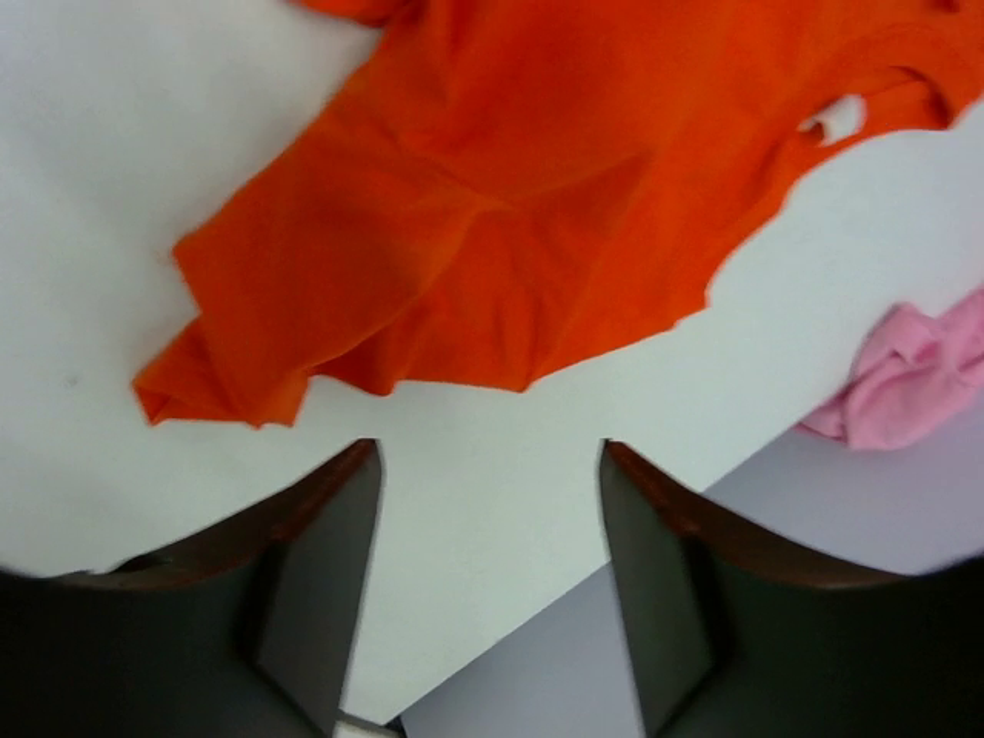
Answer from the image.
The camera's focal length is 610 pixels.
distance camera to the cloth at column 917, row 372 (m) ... 0.455
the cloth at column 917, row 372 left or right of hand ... right
